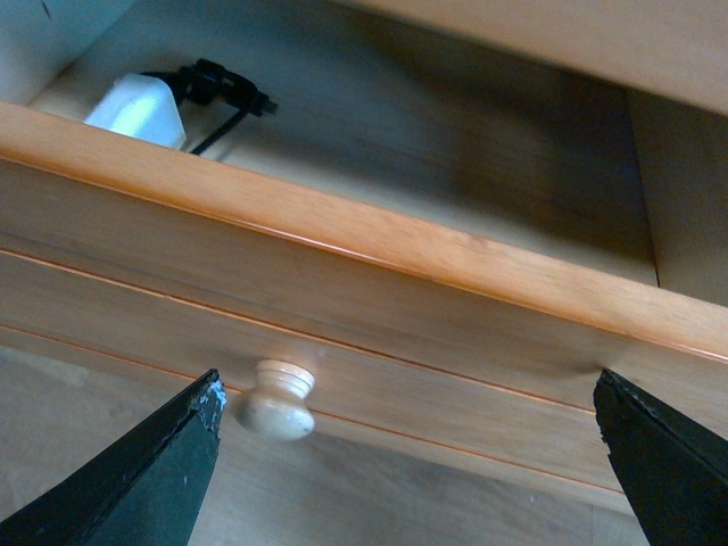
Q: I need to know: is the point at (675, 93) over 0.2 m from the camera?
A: no
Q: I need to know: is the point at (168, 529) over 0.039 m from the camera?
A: yes
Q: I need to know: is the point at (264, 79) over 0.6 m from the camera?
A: no
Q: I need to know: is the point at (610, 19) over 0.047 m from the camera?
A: yes
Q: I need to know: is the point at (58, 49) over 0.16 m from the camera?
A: yes
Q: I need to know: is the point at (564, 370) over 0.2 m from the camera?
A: no
